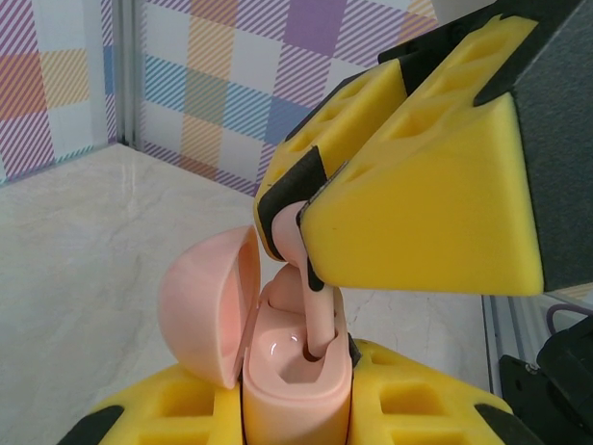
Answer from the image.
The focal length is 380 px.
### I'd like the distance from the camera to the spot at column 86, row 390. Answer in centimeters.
33.4 cm

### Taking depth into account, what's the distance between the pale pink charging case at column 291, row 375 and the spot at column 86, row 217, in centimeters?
54.8 cm

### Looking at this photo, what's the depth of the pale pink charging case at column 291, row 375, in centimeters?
7.1 cm

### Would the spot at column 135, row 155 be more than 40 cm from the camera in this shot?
Yep

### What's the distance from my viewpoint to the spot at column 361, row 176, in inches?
2.5 in

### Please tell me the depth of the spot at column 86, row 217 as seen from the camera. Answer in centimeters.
53.0 cm

